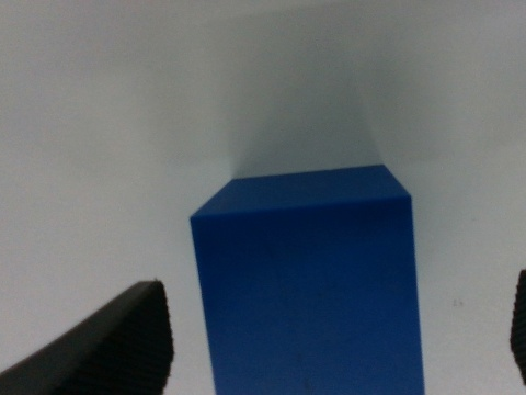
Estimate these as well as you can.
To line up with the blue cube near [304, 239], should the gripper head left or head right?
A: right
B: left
B
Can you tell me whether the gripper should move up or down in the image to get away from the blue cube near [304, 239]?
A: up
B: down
B
